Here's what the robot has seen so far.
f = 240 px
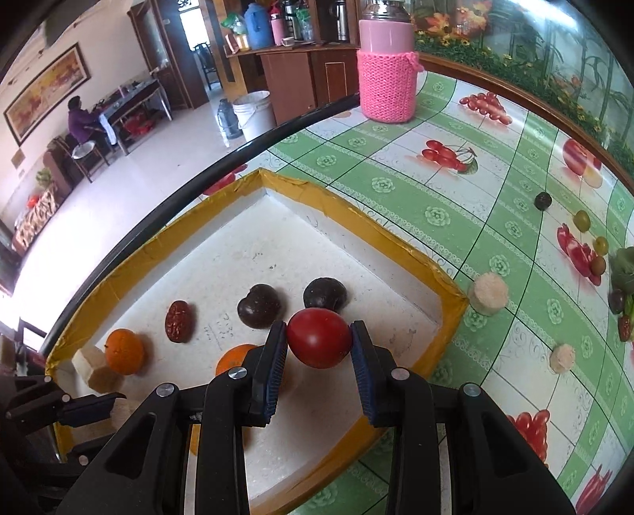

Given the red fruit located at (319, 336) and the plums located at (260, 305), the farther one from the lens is the plums.
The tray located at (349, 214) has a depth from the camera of 0.140 m.
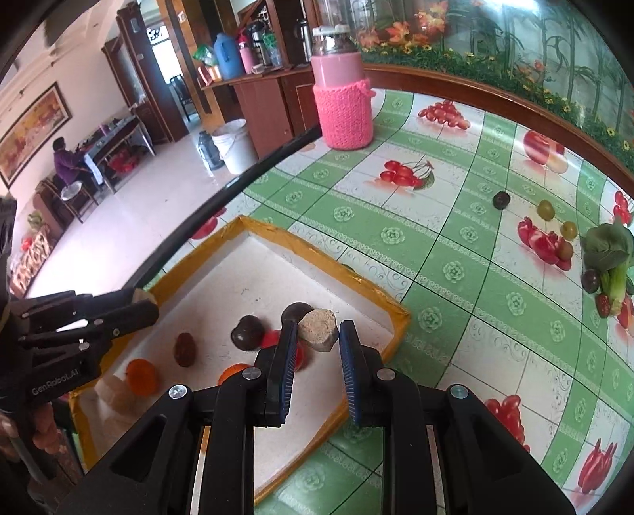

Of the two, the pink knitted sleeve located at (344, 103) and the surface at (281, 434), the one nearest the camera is the surface at (281, 434).
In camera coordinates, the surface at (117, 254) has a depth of 1.546 m.
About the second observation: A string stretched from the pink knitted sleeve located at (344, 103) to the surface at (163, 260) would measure 0.298 m.
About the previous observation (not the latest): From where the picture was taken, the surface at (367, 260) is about 0.155 m away.
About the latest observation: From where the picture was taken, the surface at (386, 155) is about 0.304 m away.
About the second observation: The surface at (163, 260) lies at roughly 0.254 m from the camera.
